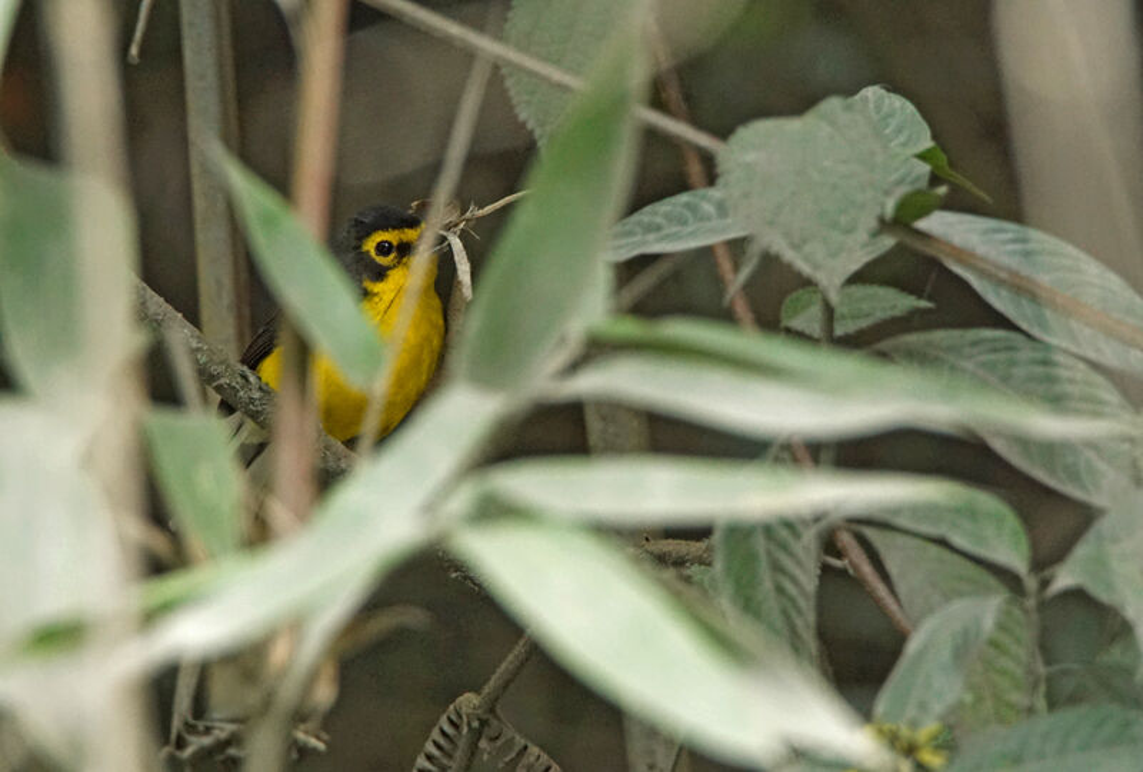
the pale green leaf seen at [799, 386]–the broad leaf seen at [710, 489] distance: 1.5 inches
the spot at [1045, 373]–the twig seen at [426, 238] distance: 8.4 inches
the spot at [526, 229]–the spot at [340, 536] distance: 3.2 inches
the twig seen at [426, 238] observed depth: 23.8 inches
